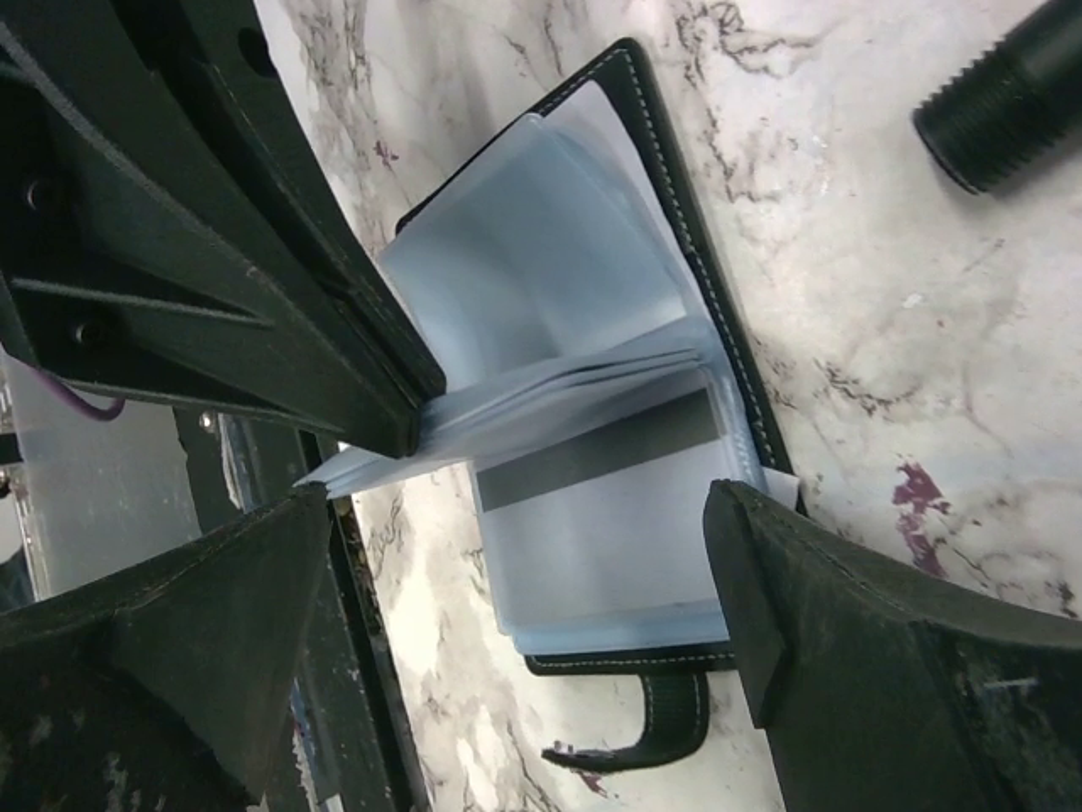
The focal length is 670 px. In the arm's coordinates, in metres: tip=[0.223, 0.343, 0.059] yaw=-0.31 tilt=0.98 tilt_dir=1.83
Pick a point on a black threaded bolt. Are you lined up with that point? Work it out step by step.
Black threaded bolt: pixel (1011, 102)
Spot straight below the gripper: (608, 473)
Error right in the image ≈ 0.087 m
Error up in the image ≈ 0.071 m
Image right, in the arm's axes = (cos(yaw), sin(yaw)) = (cos(-0.31), sin(-0.31)) = (0.952, -0.305)
Image up, in the arm's axes = (-sin(yaw), cos(yaw)) = (0.305, 0.952)
Move = error right × image right + error up × image up = 0.087 × (0.952, -0.305) + 0.071 × (0.305, 0.952) = (0.104, 0.041) m
Target = tip + move = (0.223, 0.343) + (0.104, 0.041) = (0.327, 0.384) m
Length of the move = √(0.104² + 0.041²) = 0.112 m
Lined up (within 0.02 m)? 0.112 ≥ 0.02, so no
